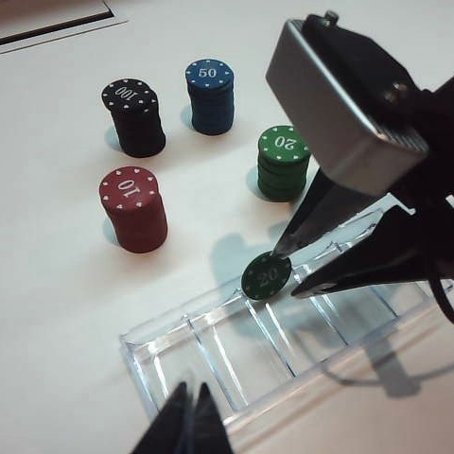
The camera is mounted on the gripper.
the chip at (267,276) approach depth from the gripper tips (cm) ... 17.0
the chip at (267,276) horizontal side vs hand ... right
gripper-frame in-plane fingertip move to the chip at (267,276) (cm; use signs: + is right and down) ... [3.0, 8.7]
